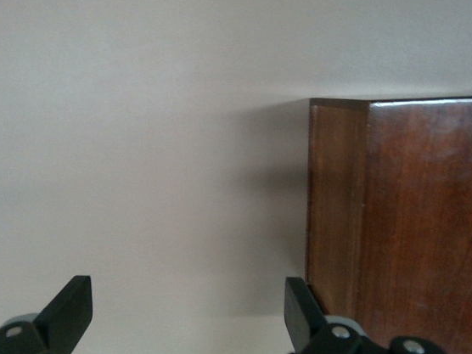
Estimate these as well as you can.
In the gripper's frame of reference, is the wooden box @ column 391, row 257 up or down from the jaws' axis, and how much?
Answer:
56 millimetres down.
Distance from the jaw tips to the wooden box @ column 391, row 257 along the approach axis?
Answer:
205 millimetres.
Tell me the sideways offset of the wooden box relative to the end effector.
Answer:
219 millimetres right.
